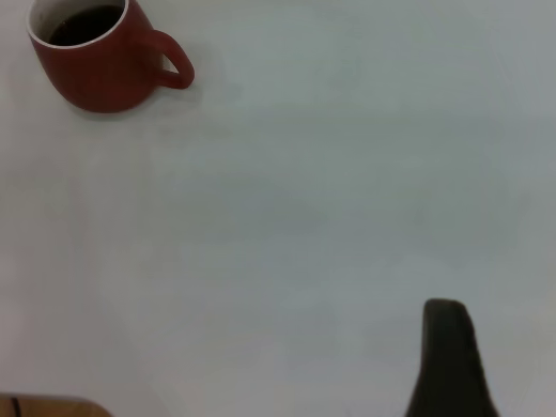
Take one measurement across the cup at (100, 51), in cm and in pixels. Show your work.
True span ≈ 9.7 cm
Endpoints: (58, 91), (144, 11)
Apparent span = sqrt((144 - 58)^2 + (91 - 11)^2) = 117 px
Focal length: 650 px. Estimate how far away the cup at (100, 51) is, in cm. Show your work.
Distance = focal length * true span / apparent span = 650 * 9.7 / 117 = 53.9 cm
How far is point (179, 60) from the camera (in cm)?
54.2
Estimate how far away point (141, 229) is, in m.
0.515
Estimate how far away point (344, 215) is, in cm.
51.8
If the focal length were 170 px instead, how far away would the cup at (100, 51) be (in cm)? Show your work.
Distance = focal length * true span / apparent span = 170 * 9.7 / 117 = 14.1 cm
